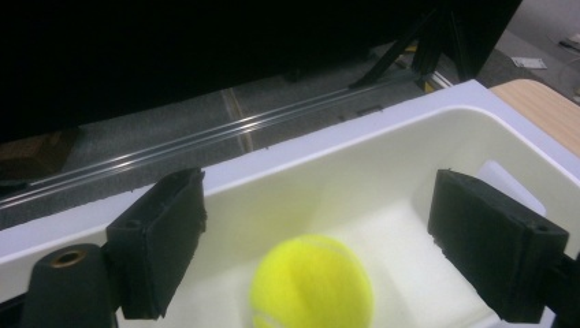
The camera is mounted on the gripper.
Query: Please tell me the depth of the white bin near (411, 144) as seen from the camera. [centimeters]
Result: About 17 centimeters.
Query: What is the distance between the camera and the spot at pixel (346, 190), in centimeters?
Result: About 18 centimeters.
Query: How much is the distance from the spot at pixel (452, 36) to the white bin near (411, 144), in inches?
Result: About 49 inches.
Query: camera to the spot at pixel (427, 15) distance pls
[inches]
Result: About 45 inches.
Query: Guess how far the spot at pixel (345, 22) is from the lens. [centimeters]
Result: About 111 centimeters.
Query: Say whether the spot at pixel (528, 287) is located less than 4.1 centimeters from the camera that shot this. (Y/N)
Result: N.
